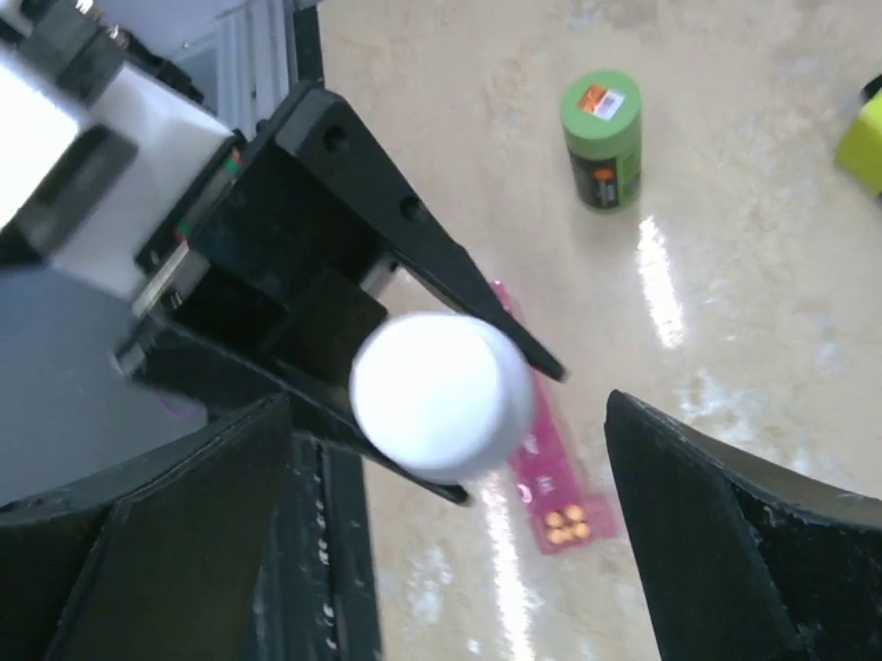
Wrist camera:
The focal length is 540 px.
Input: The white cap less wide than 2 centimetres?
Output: No
